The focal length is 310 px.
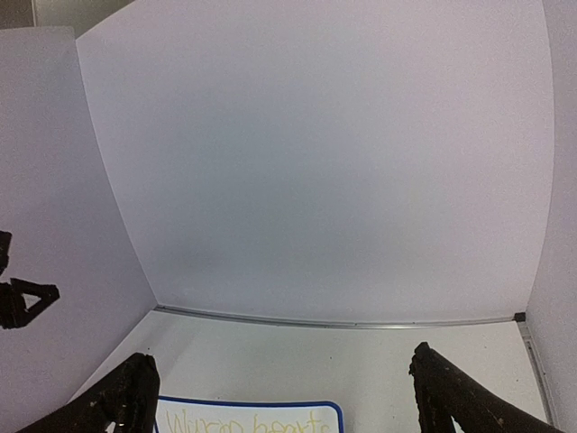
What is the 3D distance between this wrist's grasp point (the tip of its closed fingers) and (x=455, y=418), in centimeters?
5.5

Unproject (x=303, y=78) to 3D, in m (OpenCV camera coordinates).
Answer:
(0.041, -0.271, 0.574)

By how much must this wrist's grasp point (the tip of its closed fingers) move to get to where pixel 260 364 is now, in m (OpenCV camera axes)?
(-0.056, 0.305, 0.593)

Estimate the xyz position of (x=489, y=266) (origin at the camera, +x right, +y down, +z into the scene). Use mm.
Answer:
(473, 115, 598)

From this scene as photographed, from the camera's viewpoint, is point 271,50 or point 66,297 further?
point 66,297

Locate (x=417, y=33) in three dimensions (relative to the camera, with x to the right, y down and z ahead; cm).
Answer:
(24.8, -33.4, 46.6)

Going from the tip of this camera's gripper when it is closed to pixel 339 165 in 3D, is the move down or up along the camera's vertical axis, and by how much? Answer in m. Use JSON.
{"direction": "up", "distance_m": 0.155}

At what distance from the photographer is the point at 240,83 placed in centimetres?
61.7

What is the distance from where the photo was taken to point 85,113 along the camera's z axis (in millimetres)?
762

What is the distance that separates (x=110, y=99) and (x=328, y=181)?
0.641m

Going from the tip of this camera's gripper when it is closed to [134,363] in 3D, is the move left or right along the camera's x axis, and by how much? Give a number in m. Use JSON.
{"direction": "left", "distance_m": 0.048}

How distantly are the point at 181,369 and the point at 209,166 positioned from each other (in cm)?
52.0

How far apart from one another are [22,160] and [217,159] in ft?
1.692

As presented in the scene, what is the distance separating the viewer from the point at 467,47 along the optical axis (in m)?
0.443

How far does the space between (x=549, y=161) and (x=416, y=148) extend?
29.9cm

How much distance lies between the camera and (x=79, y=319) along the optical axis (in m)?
0.728

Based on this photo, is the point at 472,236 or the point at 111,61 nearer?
the point at 472,236

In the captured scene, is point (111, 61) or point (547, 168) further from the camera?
point (111, 61)

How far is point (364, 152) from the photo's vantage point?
59.7 cm

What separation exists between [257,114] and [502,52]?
0.516 m

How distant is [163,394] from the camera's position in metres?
0.627

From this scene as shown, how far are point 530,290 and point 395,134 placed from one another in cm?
51.6

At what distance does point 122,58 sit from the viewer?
0.676m

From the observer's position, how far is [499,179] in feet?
1.706

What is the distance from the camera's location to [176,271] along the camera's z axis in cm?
92.1
